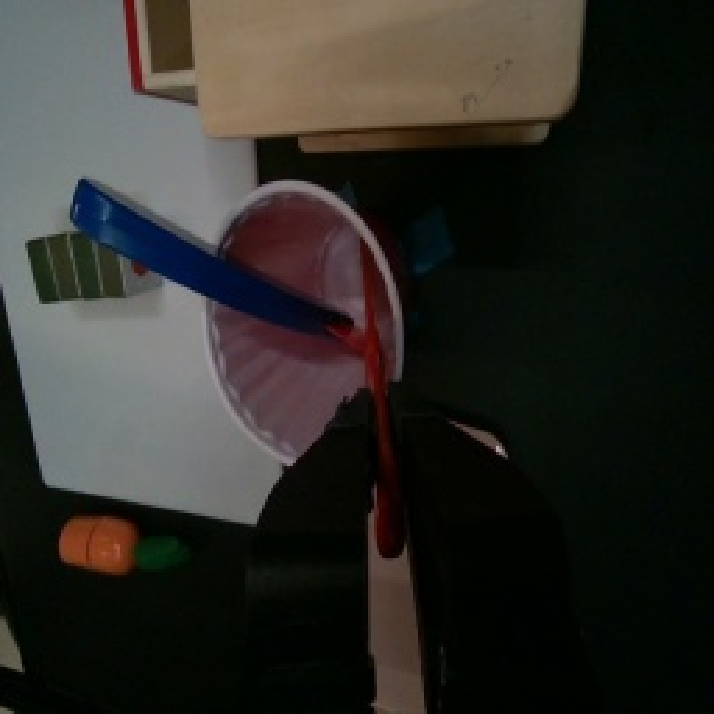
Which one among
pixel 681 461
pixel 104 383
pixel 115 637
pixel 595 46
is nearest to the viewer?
pixel 595 46

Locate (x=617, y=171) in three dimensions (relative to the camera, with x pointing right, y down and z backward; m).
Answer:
(0.151, -0.082, -0.253)

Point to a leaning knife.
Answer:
(168, 246)

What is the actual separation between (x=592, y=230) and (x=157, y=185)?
0.315 metres

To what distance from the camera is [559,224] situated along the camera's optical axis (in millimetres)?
268

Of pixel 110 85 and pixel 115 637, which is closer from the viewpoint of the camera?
pixel 110 85

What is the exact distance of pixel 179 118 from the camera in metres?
0.326

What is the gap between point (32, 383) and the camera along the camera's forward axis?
436mm

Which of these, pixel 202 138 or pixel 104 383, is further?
pixel 104 383

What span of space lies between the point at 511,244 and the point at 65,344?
40.2 cm

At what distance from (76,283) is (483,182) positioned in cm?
31.6

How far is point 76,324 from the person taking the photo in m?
0.400

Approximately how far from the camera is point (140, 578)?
45.1 centimetres

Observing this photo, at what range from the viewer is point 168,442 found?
397mm

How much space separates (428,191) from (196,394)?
232mm

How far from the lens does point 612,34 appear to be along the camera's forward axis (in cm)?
23.9

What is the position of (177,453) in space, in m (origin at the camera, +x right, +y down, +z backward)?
(-0.167, 0.065, -0.397)

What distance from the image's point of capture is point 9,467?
47.4 cm
